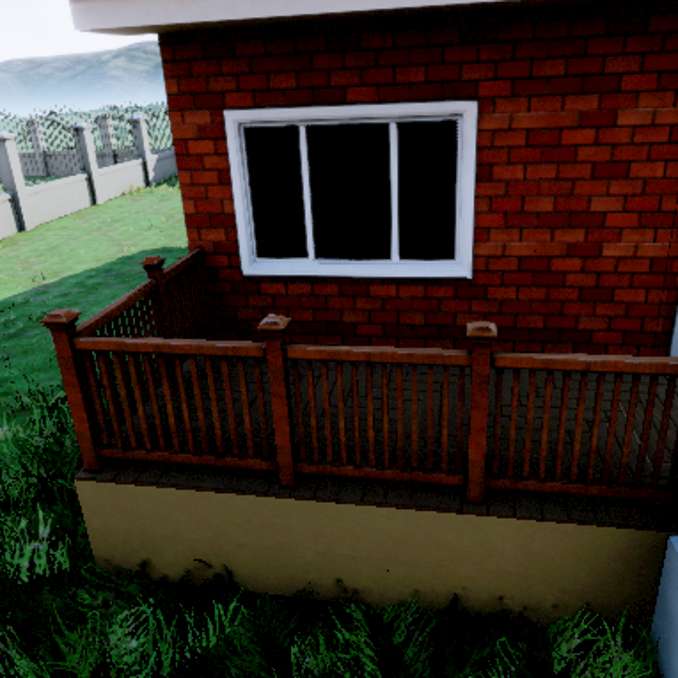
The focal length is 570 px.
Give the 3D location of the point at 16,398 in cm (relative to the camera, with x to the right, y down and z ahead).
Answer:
(-350, 62, 631)

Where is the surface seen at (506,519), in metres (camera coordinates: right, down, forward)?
(0.93, 0.98, 3.23)

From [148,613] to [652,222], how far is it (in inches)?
172

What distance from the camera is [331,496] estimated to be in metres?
3.43

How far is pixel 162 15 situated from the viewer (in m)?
3.70

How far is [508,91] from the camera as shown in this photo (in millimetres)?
4056

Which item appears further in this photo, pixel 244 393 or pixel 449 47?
pixel 449 47

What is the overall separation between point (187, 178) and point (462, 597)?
3801 millimetres

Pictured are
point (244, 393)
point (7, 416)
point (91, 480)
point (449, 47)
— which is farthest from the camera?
point (7, 416)

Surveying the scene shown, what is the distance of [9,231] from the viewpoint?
13.6 m

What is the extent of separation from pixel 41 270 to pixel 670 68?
10.5m

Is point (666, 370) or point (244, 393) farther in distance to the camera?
point (244, 393)

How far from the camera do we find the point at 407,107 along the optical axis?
13.8ft

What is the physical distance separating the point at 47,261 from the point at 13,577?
28.1ft

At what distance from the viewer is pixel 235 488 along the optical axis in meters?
3.54

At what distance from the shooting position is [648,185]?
415 cm

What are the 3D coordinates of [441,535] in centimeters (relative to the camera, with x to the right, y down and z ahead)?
(59, 111, 336)

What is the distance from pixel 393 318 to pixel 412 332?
215 mm

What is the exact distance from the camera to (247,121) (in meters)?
4.50

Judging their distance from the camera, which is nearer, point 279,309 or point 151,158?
point 279,309

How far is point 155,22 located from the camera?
147 inches

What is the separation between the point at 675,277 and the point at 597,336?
744mm

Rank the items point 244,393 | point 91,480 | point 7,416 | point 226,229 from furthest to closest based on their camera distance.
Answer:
1. point 7,416
2. point 226,229
3. point 91,480
4. point 244,393
